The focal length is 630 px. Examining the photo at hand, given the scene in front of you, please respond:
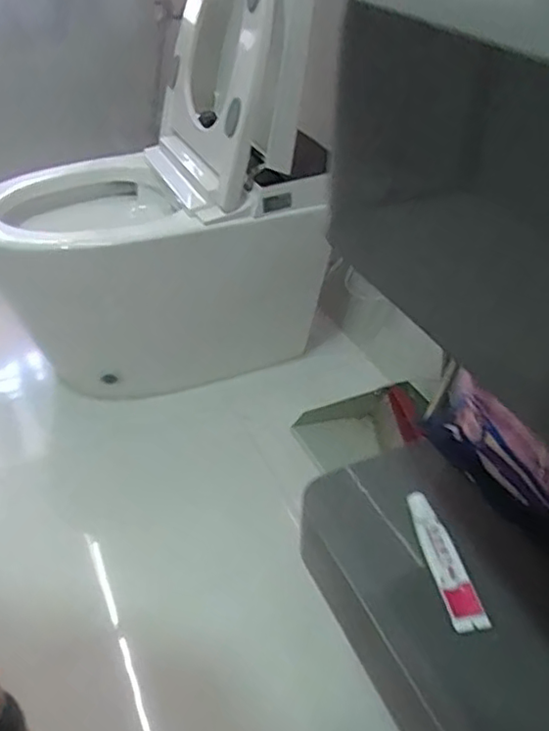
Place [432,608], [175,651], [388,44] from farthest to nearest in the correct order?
[175,651] > [432,608] > [388,44]

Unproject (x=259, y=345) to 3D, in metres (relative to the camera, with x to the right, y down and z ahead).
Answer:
(-0.031, -0.041, 1.277)

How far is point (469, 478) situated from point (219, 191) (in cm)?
68.4

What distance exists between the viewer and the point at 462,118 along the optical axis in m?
0.279

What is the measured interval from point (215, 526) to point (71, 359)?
1.434ft

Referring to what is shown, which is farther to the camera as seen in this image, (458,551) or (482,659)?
(458,551)

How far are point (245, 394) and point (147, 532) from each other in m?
0.356

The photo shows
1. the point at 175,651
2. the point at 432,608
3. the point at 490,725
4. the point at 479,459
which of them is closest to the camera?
the point at 490,725

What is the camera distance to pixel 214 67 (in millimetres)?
1217

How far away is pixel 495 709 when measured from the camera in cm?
47.5

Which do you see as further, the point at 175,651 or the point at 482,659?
the point at 175,651

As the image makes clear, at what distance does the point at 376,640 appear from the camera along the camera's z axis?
51.7 cm

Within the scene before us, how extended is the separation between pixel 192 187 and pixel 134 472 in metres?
0.597

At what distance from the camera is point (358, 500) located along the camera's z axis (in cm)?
59.5

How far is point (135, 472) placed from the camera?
131.7 centimetres

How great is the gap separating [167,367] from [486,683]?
35.54 inches

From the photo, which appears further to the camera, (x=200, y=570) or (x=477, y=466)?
(x=200, y=570)

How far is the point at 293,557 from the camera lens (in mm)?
1125

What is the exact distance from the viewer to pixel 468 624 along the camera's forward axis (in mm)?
513

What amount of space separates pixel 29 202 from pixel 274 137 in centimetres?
53.9

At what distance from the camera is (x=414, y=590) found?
534 millimetres

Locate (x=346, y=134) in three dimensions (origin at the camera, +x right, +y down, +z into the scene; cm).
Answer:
(4.5, -14.3, 38.0)

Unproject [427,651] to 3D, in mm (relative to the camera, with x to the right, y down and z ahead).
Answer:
(118, 221, 501)
